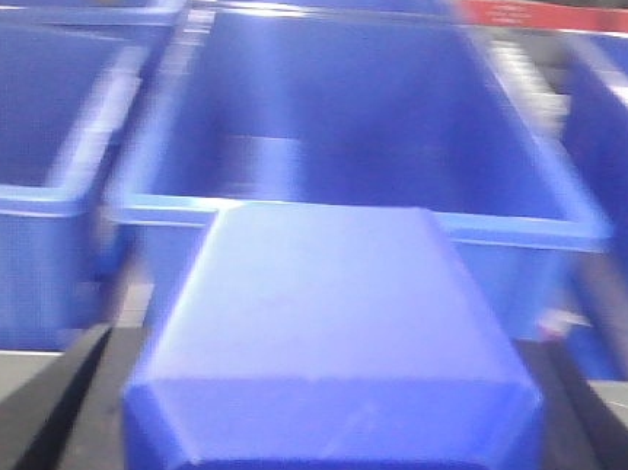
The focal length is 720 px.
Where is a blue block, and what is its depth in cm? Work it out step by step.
Position in the image: (332, 403)
Opposite edges: (124, 405), (539, 405)
Apparent span = 539 - 124 = 415 px
Actual span ~ 4.3 cm
Distance = focal length * actual span / apparent span = 720 * 4.3 / 415 = 7.5 cm
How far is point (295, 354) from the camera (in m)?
0.081
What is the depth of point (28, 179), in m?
0.844
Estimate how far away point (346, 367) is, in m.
0.079
